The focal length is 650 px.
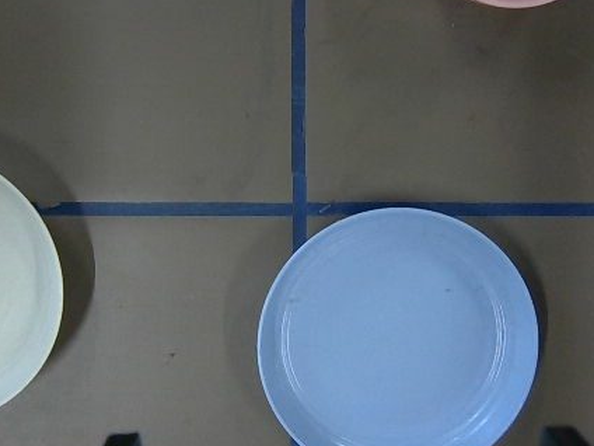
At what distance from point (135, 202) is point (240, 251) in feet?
0.280

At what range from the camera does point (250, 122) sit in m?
0.470

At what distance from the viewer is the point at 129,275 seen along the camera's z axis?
0.482 meters

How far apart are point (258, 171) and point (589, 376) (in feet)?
0.962

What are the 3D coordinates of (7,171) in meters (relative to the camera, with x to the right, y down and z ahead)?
(-0.213, -0.038, 0.474)

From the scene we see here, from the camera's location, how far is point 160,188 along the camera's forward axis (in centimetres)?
47.5

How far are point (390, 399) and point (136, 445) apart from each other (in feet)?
1.230

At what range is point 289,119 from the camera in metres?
0.470

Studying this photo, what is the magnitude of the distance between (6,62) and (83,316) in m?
0.194

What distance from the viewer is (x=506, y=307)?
0.477 meters

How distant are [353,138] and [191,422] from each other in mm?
247

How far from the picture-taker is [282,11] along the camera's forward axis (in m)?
0.461

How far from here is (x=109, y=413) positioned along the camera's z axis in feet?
1.623

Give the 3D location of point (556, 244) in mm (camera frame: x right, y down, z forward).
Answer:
(193, 16, 481)

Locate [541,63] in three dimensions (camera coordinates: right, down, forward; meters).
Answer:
(0.177, -0.115, 0.466)

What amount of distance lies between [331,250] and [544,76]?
199 mm

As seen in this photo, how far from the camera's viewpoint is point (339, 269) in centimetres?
47.6

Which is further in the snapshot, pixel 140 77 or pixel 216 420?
pixel 216 420

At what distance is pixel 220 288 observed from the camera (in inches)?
19.08
